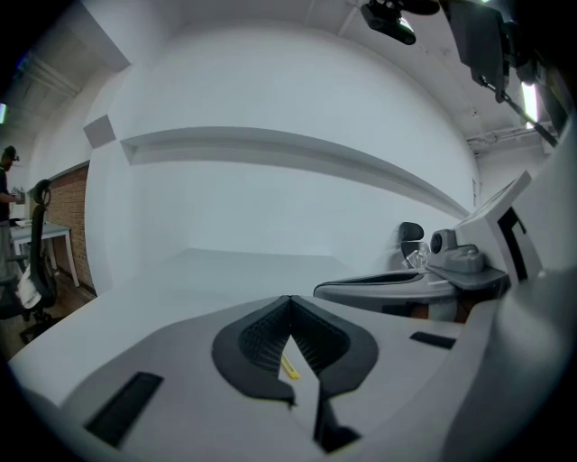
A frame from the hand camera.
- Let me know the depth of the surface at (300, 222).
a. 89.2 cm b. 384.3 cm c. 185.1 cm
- a
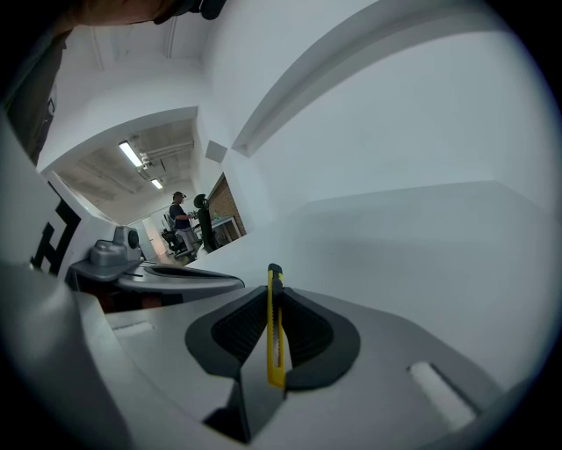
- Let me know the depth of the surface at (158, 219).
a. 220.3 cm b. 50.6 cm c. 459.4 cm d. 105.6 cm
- c
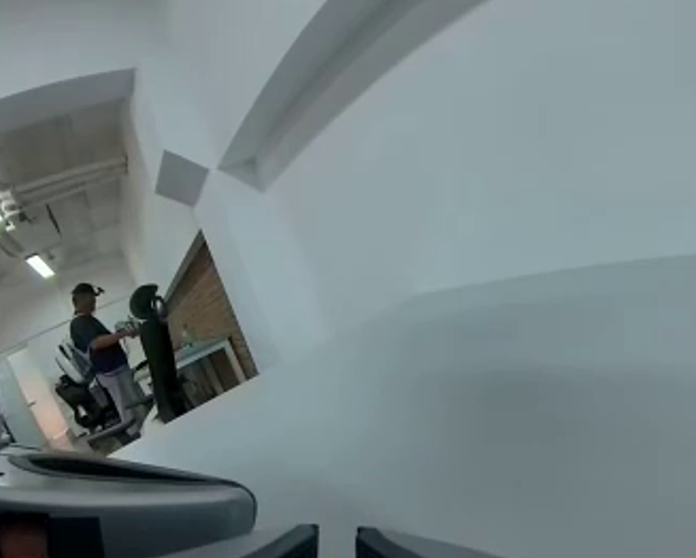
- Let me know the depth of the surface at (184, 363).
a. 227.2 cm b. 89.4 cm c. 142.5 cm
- a
